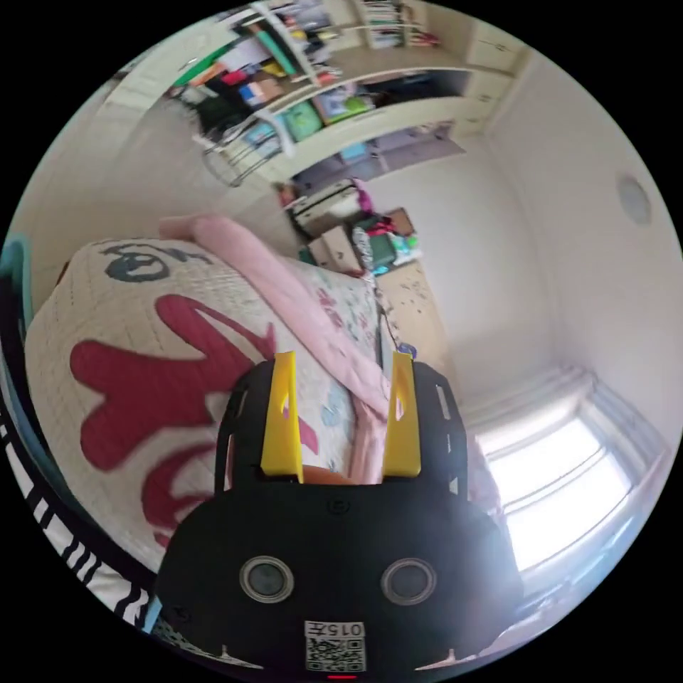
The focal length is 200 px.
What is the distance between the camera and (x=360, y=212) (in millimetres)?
2065

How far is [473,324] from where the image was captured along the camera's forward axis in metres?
2.56

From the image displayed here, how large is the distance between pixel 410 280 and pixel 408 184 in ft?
4.50

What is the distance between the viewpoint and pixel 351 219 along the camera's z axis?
2.14m

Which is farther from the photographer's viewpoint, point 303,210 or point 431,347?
point 431,347

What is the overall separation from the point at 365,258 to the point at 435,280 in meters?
1.13

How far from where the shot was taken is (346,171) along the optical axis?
2.10 m

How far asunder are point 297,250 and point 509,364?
11.691 ft

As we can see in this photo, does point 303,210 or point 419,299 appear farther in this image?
point 419,299

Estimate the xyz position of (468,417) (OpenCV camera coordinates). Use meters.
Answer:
(1.790, 0.994, 2.444)

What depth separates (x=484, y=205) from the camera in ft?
6.45

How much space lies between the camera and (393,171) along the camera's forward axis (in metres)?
2.02

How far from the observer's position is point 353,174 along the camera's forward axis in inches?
82.35

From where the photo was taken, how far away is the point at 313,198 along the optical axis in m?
1.96

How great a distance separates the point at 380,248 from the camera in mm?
2148

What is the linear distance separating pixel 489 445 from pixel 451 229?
2942mm

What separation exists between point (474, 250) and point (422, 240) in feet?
2.56

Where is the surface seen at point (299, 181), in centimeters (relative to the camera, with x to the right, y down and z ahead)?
(-65.8, -242.8, 224.8)

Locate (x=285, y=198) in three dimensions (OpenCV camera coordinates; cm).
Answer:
(-72.9, -185.0, 199.9)

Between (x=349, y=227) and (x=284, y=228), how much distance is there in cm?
74.3

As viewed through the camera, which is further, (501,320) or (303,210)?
(501,320)
